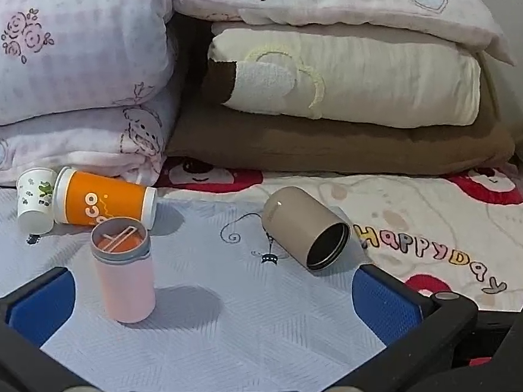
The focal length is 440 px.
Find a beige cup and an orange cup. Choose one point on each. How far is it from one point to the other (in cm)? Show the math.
Beige cup: at (306, 228), depth ≈ 52.7 cm
Orange cup: at (103, 204), depth ≈ 57.9 cm
Gap across the image ≈ 26.2 cm
Depth gap = 57.9 - 52.7 = 5.2 cm
Straight-line distance = √(gap across the image² + depth gap²) = √(26.2² + 5.2²) = 26.7 cm
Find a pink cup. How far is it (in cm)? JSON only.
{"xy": [124, 272], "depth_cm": 42.3}
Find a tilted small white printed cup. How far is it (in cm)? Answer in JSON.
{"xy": [36, 198], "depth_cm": 58.6}
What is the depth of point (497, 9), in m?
1.022
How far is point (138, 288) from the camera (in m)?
0.440
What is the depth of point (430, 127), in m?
0.732
